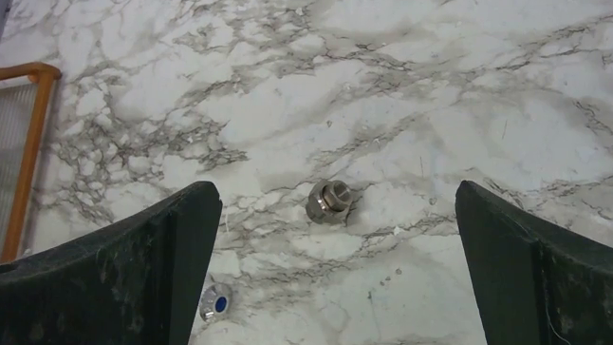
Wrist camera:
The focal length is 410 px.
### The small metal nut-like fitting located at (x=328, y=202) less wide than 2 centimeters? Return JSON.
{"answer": false}

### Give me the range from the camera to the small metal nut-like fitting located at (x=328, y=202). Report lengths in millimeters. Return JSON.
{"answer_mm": 383}

